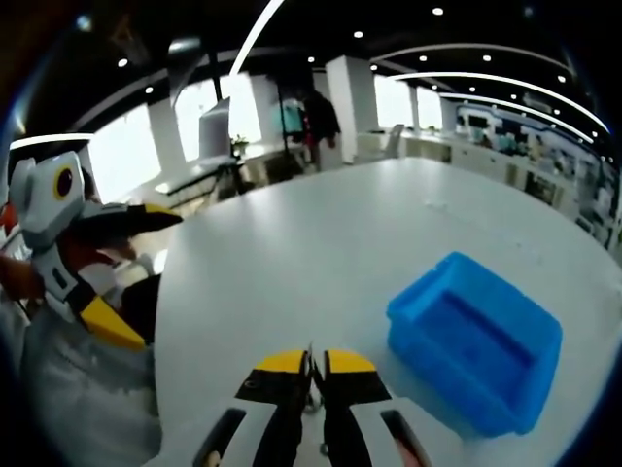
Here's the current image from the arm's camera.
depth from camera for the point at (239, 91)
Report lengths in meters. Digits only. 2.93
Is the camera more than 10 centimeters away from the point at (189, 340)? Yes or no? Yes
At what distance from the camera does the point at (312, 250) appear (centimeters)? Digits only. 33
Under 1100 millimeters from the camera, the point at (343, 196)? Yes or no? Yes
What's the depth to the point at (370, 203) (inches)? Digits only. 18
